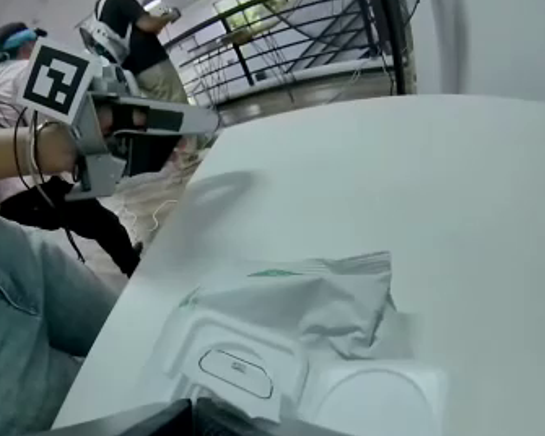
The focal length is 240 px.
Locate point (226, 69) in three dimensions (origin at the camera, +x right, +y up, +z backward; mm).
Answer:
(-439, 1766, -2804)

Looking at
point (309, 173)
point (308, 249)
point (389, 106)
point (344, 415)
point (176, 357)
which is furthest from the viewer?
point (389, 106)

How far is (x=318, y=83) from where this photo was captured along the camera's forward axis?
268.4 centimetres

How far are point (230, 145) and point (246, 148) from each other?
41mm

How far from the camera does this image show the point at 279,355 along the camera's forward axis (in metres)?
0.100

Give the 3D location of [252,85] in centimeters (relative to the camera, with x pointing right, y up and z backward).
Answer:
(-16.3, 156.3, -289.4)

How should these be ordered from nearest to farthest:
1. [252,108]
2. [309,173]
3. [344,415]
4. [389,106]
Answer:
1. [344,415]
2. [309,173]
3. [389,106]
4. [252,108]

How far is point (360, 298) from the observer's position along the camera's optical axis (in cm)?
10.9

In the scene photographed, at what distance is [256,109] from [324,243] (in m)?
2.729

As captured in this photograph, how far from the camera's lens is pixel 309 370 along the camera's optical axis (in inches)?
3.77

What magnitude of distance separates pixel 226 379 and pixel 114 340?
5.61 inches

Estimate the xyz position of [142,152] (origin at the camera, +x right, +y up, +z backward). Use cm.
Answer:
(-14.5, 8.4, -26.4)

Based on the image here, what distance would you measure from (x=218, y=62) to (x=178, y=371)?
3317 millimetres

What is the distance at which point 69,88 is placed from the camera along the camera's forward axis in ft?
0.549

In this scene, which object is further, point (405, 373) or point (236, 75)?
point (236, 75)

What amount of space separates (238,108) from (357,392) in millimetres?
3129

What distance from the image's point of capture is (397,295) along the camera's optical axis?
14.3 cm

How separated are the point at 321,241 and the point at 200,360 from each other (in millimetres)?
123

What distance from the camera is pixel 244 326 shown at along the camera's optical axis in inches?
4.28

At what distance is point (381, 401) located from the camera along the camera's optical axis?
0.223ft

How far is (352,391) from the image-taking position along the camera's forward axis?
74 mm

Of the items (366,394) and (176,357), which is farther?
(176,357)

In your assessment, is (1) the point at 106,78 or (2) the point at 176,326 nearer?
(2) the point at 176,326
